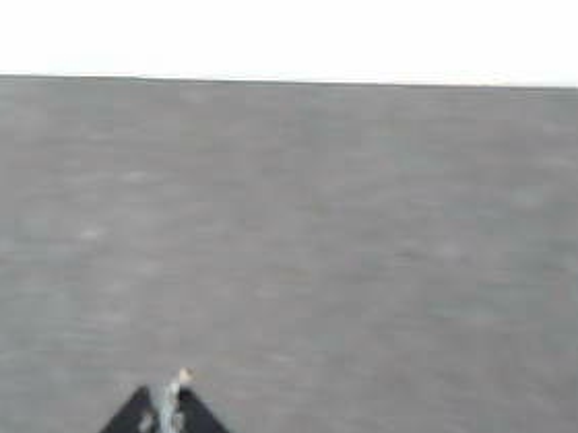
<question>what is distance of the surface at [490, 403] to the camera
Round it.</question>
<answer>about 43 centimetres</answer>
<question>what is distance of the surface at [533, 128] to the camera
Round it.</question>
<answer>about 72 centimetres</answer>
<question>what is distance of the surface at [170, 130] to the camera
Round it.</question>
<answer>about 68 centimetres</answer>
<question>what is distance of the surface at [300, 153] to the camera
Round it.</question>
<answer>about 66 centimetres</answer>
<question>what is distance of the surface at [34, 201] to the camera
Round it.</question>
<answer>about 57 centimetres</answer>
